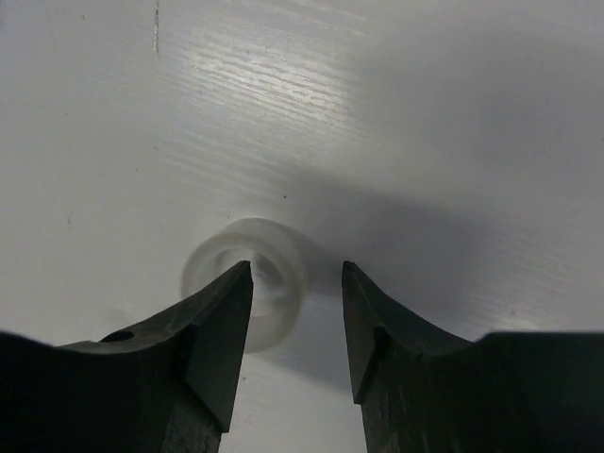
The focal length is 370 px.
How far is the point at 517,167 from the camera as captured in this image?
0.415 ft

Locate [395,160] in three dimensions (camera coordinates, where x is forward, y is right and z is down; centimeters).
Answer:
(13.3, 3.1, -2.3)

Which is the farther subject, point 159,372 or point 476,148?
point 476,148

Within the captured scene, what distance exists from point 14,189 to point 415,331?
0.18m

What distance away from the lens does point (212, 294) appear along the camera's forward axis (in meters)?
0.10

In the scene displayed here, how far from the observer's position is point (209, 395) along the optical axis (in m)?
0.09

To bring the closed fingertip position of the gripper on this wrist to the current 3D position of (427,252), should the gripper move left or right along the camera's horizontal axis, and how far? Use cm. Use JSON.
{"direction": "right", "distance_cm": 5.0}

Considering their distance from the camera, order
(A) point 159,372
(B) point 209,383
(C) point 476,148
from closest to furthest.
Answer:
1. (A) point 159,372
2. (B) point 209,383
3. (C) point 476,148

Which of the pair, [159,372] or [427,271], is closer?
[159,372]

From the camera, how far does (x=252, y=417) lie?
0.594 ft

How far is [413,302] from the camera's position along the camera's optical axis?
0.486ft

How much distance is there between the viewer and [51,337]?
187mm

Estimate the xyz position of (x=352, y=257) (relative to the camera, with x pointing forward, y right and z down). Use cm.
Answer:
(14.7, 1.7, 1.3)

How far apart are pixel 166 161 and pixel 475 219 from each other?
120 millimetres

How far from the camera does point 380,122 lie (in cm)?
13.0

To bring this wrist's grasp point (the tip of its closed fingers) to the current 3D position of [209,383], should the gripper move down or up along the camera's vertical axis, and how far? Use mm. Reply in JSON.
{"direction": "down", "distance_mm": 20}

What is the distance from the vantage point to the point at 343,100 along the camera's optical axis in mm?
129

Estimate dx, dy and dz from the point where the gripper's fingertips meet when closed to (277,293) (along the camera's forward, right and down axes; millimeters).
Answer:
(8, -8, 11)

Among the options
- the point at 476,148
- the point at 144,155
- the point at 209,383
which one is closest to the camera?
the point at 209,383

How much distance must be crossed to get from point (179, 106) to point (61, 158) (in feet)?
0.20

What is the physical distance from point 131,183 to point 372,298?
4.37 inches

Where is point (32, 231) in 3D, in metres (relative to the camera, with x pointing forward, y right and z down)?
(0.169, -0.128, 0.004)

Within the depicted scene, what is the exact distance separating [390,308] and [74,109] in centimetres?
14.4

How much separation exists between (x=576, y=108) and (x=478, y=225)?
0.05m

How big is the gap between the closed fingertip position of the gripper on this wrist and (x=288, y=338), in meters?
0.04

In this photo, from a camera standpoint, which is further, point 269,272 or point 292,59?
point 269,272

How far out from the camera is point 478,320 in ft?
0.48
